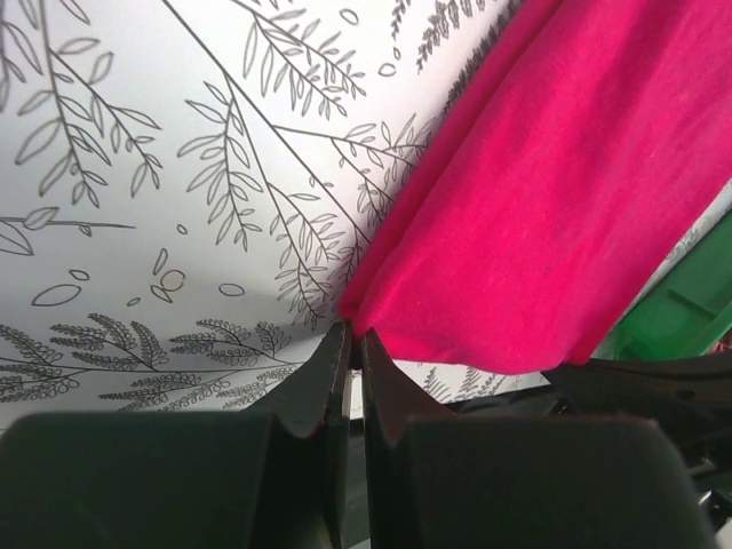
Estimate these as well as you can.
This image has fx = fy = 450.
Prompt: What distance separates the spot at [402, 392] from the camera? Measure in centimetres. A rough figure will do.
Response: ~9 cm

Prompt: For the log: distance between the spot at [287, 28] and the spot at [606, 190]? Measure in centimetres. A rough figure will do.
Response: ~16 cm

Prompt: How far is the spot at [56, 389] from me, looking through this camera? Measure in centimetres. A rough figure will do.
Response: ~11 cm

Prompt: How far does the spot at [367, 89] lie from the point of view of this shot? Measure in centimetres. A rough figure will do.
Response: ~11 cm

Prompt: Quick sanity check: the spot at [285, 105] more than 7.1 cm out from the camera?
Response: yes

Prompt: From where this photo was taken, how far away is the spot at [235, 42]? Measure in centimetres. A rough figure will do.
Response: ~8 cm

